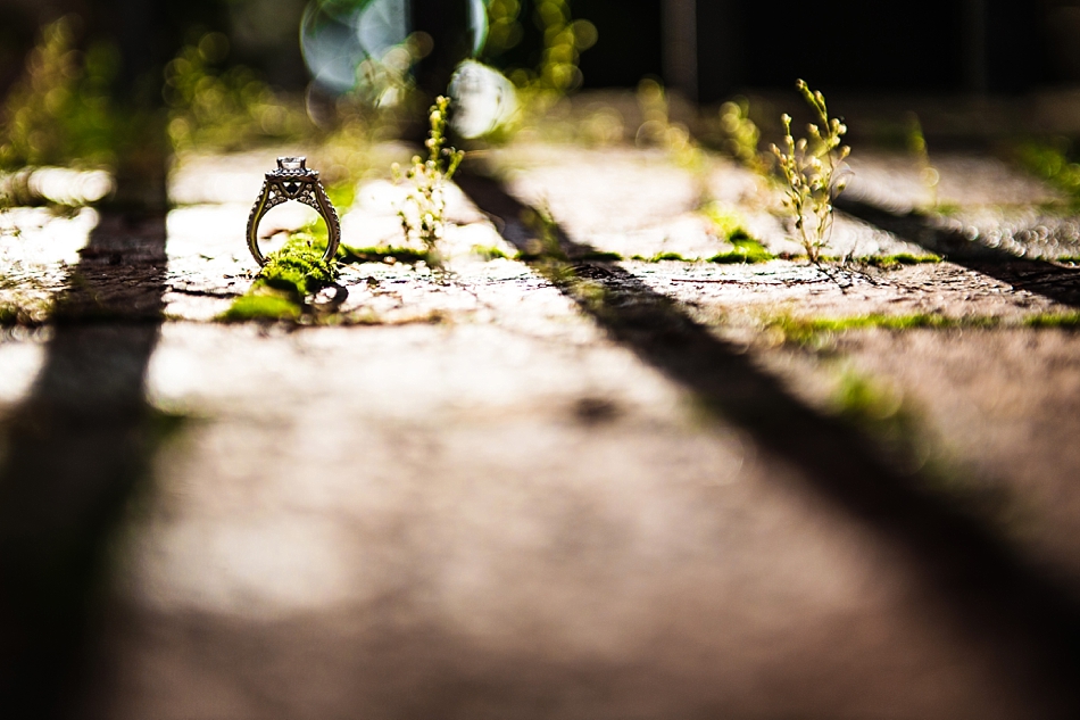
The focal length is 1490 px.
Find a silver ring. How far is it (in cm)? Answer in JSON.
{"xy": [298, 191], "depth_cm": 32.5}
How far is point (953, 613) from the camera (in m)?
0.200
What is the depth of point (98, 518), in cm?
21.7
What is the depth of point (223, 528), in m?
0.216
